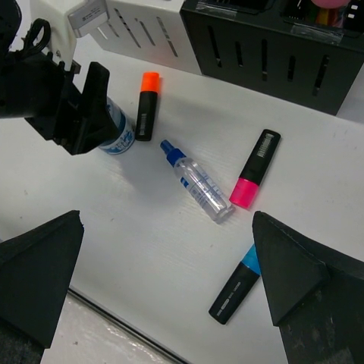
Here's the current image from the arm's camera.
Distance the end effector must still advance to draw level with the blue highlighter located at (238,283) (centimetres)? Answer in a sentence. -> Along the gripper's pointing direction, the blue highlighter located at (238,283) lies ahead of the fingertips by 4.9 centimetres.
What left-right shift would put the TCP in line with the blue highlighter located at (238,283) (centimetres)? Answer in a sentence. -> The horizontal offset in the image from the tool tip to the blue highlighter located at (238,283) is 7.5 centimetres to the right.
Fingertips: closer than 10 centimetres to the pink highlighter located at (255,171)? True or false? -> false
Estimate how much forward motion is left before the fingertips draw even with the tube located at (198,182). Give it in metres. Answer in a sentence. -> Counting only the direction the gripper points, the tube located at (198,182) is ahead of the jaw tips by 0.162 metres.
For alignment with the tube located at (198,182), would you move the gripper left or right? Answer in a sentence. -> The side of the gripper that the tube located at (198,182) is on is the right.
